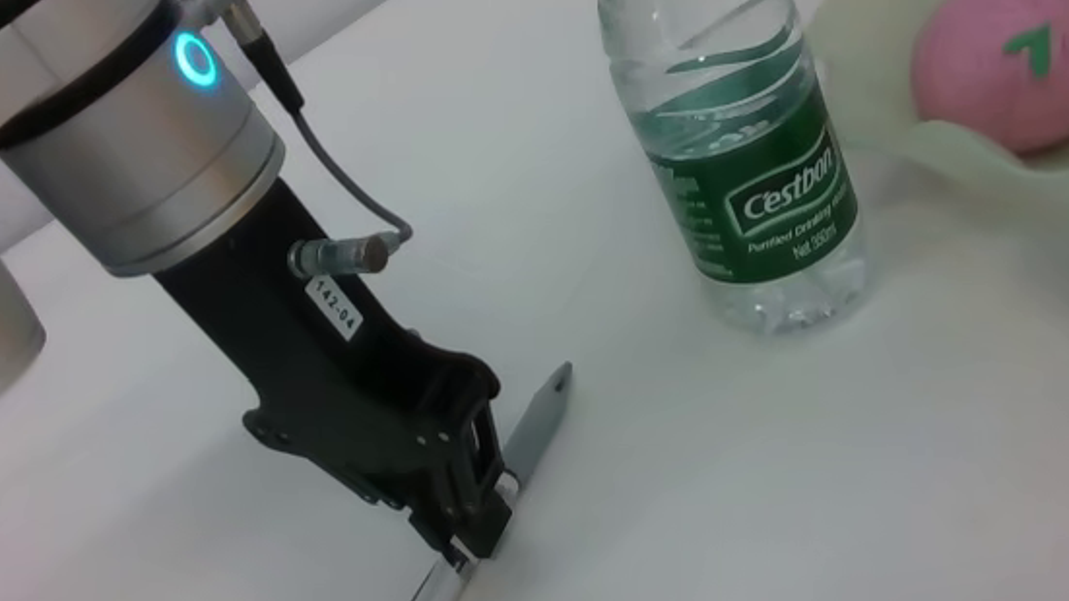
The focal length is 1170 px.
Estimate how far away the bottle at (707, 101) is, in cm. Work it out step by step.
Physical size ≈ 5.7 cm
Edges: (632, 125), (814, 69)
Apparent size = √((814 - 632)² + (125 - 69)²) = 190 px
Distance from the camera = focal length × physical size / apparent size = 1170 × 5.7 / 190 = 35.1 cm
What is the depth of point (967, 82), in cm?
39.9
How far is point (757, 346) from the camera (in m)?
0.414
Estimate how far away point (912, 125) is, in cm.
41.0
